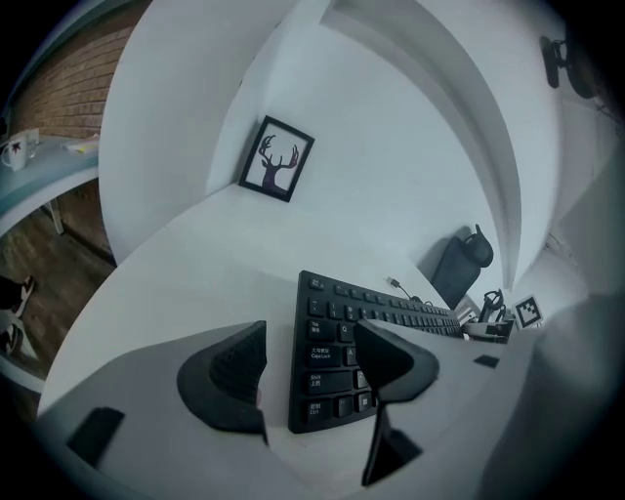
From the surface at (311, 209), how far is the surface at (311, 188) (centimeters)? A rough figure will do. Use a full sentence.
Answer: The actual distance between the surface at (311, 209) and the surface at (311, 188) is close to 6 cm.
I'm trying to figure out if the surface at (305, 307) or the surface at (277, 271) is closer to the camera. Which? Use a full sentence.
Answer: Measured from the camera, the closer of the surface at (305, 307) and the surface at (277, 271) is the surface at (305, 307).
Estimate the true distance between the surface at (307, 381) and the surface at (277, 271). Use centimeters. A rough figure will do. Use a full sentence.
Answer: The surface at (277, 271) lies at a distance from the surface at (307, 381) of about 12 cm.
What's the straight distance from the surface at (305, 307) over to the surface at (211, 269) (centimeters)? A rough figure will do. Use a full sentence.
Answer: From the surface at (305, 307) to the surface at (211, 269) it is 10 cm.
Along the viewing direction, how far away is the surface at (311, 188) (centimeters)? A rough figure will do. Use a full sentence.
Answer: The camera depth at the surface at (311, 188) is 43 cm.
